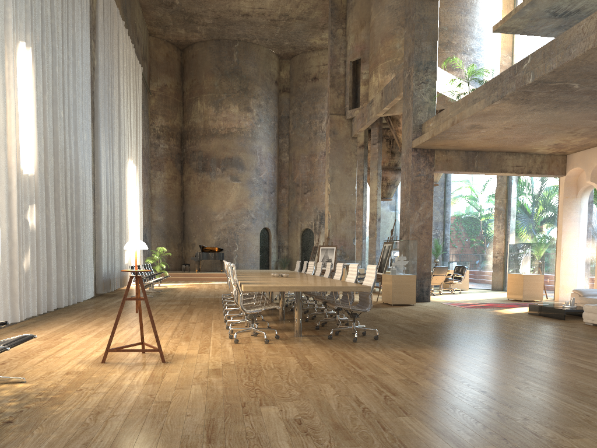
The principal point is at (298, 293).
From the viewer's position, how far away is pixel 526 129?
10.8 m

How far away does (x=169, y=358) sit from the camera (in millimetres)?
5587

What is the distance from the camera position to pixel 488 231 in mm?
35482

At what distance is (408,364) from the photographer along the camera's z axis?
5.39 meters

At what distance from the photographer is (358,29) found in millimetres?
18695

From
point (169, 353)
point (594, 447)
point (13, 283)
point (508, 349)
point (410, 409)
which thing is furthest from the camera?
point (13, 283)

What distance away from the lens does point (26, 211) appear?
323 inches

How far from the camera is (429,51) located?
41.5 ft

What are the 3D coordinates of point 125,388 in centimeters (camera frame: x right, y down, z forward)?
(-146, 80, 430)

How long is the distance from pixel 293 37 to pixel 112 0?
37.4 feet

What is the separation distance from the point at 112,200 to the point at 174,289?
3496mm

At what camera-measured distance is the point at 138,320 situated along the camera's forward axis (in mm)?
8803

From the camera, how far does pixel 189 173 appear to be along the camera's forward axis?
26.0m

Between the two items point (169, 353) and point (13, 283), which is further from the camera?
point (13, 283)

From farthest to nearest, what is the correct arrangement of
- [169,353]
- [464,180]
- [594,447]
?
[464,180] > [169,353] > [594,447]

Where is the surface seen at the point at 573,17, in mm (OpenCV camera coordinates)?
(5726, -5748, 10672)

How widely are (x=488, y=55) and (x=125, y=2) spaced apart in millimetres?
12566

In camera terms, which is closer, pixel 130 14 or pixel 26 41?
pixel 26 41

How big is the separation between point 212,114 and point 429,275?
16.4 m

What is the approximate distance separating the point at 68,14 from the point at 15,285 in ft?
20.5

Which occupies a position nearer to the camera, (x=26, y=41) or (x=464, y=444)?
(x=464, y=444)

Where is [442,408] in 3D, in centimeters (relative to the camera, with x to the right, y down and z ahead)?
(107, 86, 383)

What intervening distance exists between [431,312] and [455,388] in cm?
629
